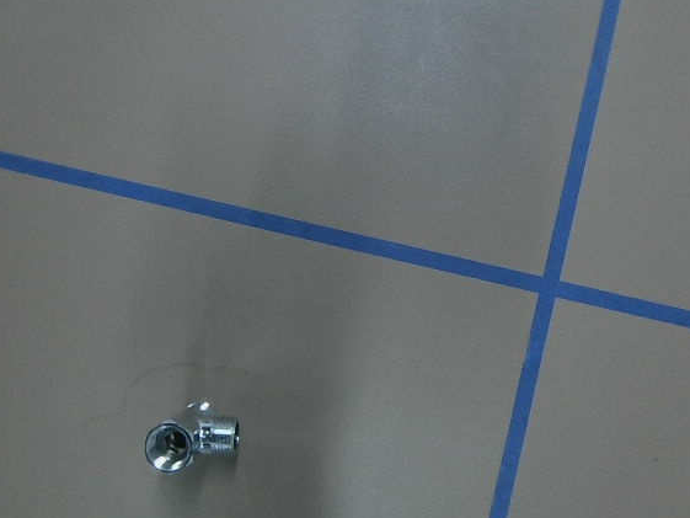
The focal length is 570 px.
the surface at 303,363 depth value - 34cm
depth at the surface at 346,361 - 34cm
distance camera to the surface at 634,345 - 34cm
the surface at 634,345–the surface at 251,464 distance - 24cm
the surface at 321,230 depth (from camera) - 34cm
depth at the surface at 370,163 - 34cm
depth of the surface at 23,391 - 34cm
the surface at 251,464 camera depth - 34cm
